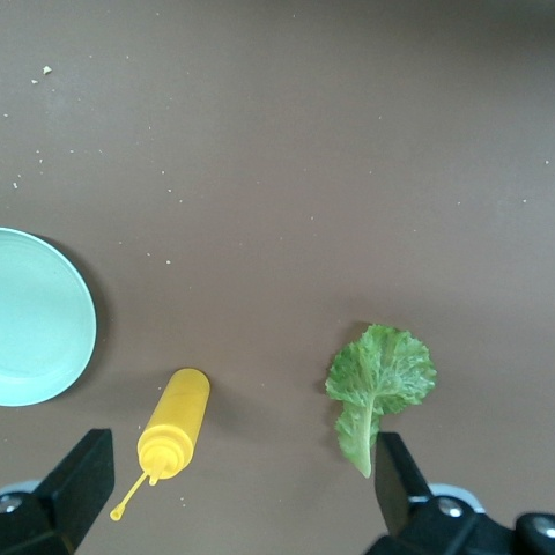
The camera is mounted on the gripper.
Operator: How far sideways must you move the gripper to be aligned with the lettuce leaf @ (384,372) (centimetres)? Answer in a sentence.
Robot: To line the gripper up with the lettuce leaf @ (384,372), it needs to move 13.3 cm to the right.
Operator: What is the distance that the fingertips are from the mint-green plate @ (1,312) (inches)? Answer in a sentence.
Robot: Measured from the fingertips, the mint-green plate @ (1,312) is 17.5 in away.
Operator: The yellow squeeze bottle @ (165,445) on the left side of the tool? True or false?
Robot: true
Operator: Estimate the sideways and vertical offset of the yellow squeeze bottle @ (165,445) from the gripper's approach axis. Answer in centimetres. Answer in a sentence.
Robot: In gripper coordinates, pointing the fingers straight at the yellow squeeze bottle @ (165,445) calls for a shift of 8.1 cm to the left and 10.3 cm down.
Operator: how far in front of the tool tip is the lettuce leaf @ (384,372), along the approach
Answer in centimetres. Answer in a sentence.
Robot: The forward offset of the lettuce leaf @ (384,372) from the gripper's fingertips along the gripper's axis is 32.9 cm.
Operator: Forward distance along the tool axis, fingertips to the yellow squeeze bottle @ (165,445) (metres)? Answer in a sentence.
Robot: The gripper's remaining advance to be level with the yellow squeeze bottle @ (165,445) is 0.199 m.
